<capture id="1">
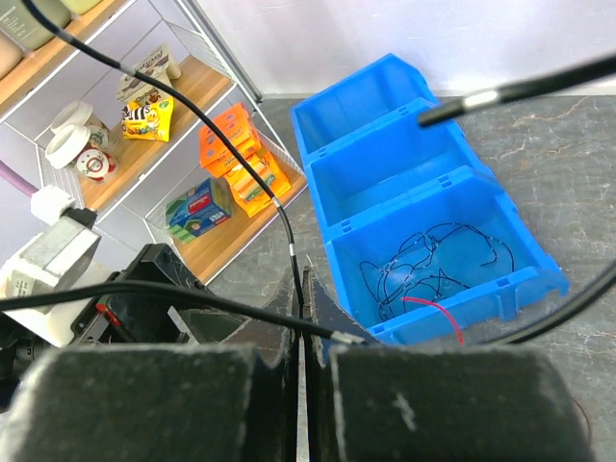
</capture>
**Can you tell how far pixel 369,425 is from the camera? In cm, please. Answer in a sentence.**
Pixel 369,425 appears at a camera distance of 3.5cm.

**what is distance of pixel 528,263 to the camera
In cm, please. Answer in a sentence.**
The distance from the camera to pixel 528,263 is 45.3cm.

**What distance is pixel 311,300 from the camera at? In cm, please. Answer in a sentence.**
The depth of pixel 311,300 is 10.8cm.

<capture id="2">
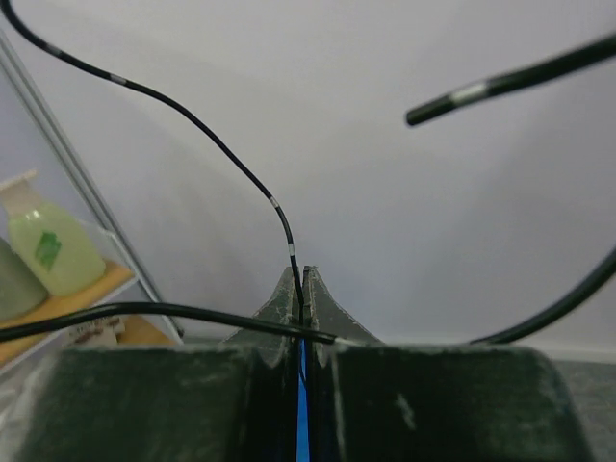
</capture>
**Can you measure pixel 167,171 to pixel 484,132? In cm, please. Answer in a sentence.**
Pixel 484,132 lies at a distance from pixel 167,171 of about 60.5cm.

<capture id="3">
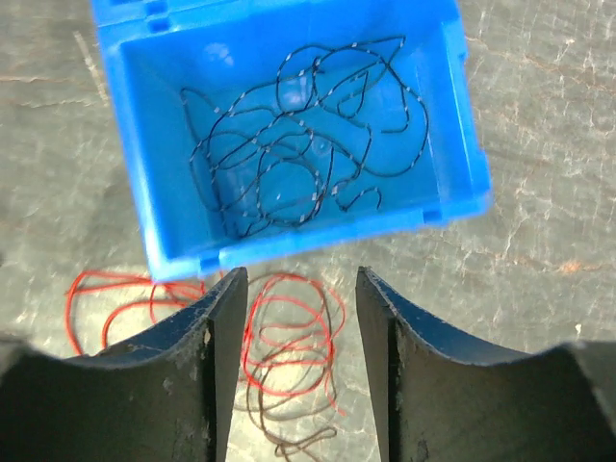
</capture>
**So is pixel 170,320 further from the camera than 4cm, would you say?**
Yes

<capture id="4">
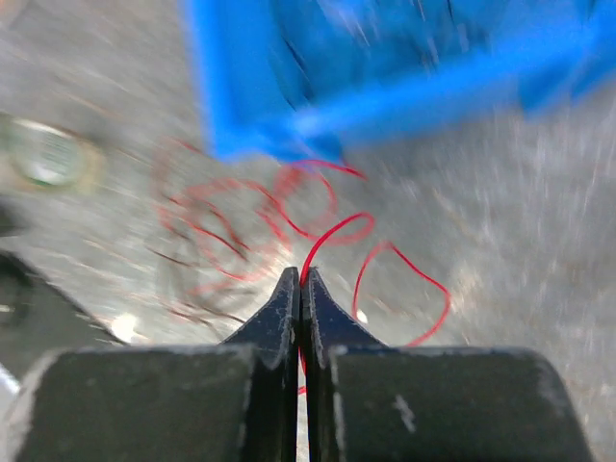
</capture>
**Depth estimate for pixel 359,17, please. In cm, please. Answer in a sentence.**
The camera is separated from pixel 359,17 by 26.3cm.

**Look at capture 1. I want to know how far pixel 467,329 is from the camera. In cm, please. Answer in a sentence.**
The z-distance from the camera to pixel 467,329 is 47.1cm.

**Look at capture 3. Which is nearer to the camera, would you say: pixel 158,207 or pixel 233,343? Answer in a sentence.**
In the comparison between pixel 158,207 and pixel 233,343, the closer to the camera is pixel 233,343.

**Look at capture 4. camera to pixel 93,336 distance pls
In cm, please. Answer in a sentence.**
The distance between the lens and pixel 93,336 is 36.2cm.

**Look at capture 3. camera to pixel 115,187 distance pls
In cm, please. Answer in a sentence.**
Pixel 115,187 sits 33.0cm from the camera.

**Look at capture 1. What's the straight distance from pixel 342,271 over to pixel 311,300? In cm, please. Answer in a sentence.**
Taking depth into account, pixel 342,271 and pixel 311,300 are 36.6cm apart.

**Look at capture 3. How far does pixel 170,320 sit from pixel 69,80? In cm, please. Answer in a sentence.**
The vector from pixel 69,80 to pixel 170,320 has a length of 32.8cm.

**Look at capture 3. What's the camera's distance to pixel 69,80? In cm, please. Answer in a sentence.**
In camera coordinates, pixel 69,80 has a depth of 32.5cm.

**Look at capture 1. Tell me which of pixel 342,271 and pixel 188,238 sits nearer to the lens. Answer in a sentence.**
Looking at pixel 342,271 and pixel 188,238, the camera sits closer to pixel 342,271.

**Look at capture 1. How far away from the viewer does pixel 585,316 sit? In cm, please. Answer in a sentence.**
Relative to the camera, pixel 585,316 sits at a depth of 42.1cm.

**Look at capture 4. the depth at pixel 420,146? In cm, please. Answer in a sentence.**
From the look of it, pixel 420,146 is 26.1cm from the camera.

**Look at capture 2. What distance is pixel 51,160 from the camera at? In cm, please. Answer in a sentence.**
The distance between the lens and pixel 51,160 is 79.8cm.

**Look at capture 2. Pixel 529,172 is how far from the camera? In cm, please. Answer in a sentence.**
The depth at pixel 529,172 is 56.7cm.

